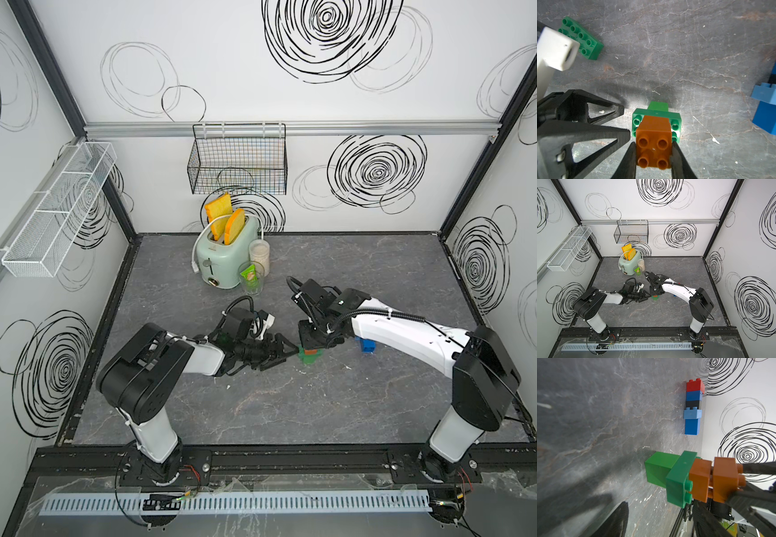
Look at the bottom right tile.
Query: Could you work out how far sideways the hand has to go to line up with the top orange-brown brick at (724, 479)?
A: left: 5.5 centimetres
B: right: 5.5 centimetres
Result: B
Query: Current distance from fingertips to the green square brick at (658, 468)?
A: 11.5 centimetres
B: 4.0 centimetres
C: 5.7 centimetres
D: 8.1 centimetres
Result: B
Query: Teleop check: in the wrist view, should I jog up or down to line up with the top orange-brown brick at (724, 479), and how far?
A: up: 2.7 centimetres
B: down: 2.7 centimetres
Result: A
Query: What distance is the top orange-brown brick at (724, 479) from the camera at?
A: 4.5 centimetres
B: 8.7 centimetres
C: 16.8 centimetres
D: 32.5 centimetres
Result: B
